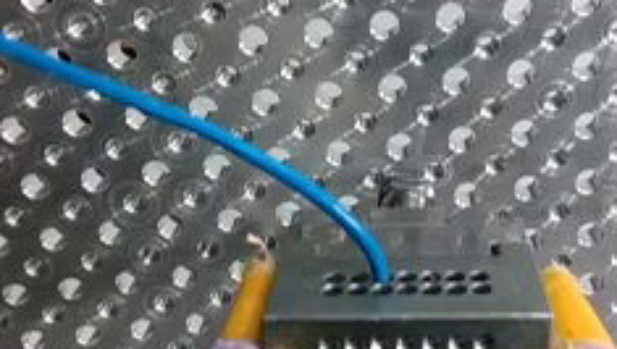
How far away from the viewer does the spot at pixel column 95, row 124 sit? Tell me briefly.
Looks like 26.0 cm.

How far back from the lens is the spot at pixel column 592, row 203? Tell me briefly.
Depth: 25.4 cm.

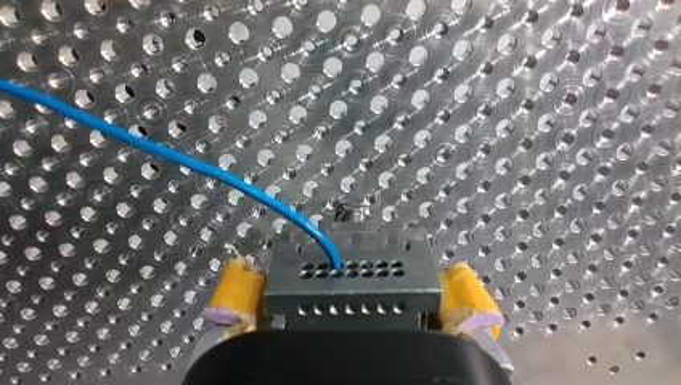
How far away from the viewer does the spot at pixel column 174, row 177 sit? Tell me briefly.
Looks like 25.1 cm.

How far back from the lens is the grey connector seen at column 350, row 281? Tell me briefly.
Depth: 11.6 cm.

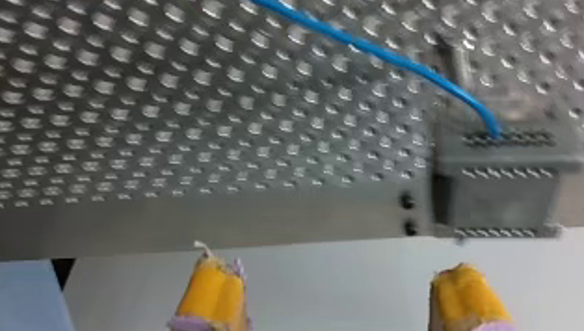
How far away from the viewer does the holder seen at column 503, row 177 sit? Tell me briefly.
Looks like 17.5 cm.

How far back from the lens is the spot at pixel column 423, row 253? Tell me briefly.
Depth: 73.8 cm.

